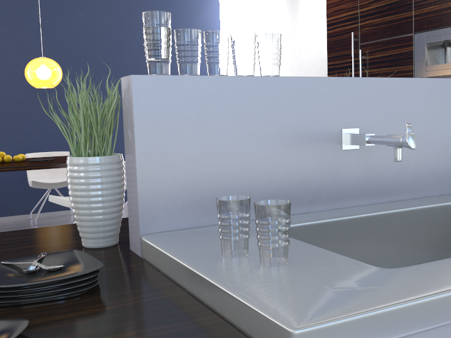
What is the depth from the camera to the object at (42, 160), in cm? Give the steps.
Opposite edges: (26, 160), (53, 159)
Actual size parallel to the image plane ≈ 28.3 cm
Size in pixels = √((53 - 26)² + (160 - 159)²) = 27 px
Focal length ≈ 560 px
Depth = focal length × actual size / size in pixels = 560 × 28.3 / 27 = 587.0 cm
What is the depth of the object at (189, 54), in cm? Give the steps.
Opposite edges: (187, 28), (189, 75)
Actual size parallel to the image plane ≈ 12.1 cm
Size in pixels = √((189 - 187)² + (75 - 28)²) = 47 px
Depth = focal length × actual size / size in pixels = 560 × 12.1 / 47 = 144.2 cm
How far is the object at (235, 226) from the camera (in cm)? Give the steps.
Opposite edges: (233, 195), (235, 256)
Actual size parallel to the image plane ≈ 12.6 cm
Size in pixels = √((235 - 233)² + (256 - 195)²) = 61 px
Depth = focal length × actual size / size in pixels = 560 × 12.6 / 61 = 115.7 cm
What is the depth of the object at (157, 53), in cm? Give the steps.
Opposite edges: (157, 26), (157, 74)
Actual size parallel to the image plane ≈ 12.1 cm
Size in pixels = 74 - 26 = 48 px
Depth = focal length × actual size / size in pixels = 560 × 12.1 / 48 = 141.2 cm
